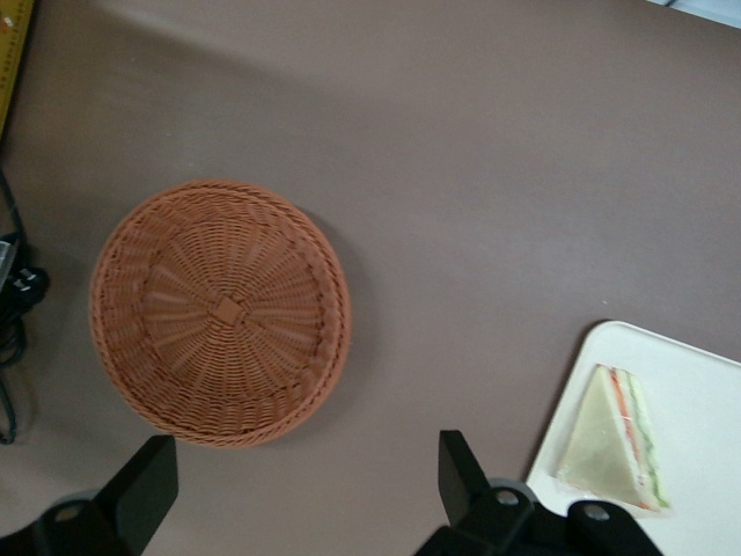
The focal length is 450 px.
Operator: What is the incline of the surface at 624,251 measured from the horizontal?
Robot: around 0°
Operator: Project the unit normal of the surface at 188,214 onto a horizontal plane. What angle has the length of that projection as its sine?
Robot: around 57°
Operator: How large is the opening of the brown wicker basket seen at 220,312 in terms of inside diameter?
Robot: around 10.8 in
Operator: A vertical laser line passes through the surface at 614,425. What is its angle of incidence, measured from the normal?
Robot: around 1°
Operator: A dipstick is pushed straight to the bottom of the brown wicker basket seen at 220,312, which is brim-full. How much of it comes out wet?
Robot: around 1.8 in
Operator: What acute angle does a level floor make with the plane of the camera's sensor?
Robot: around 6°
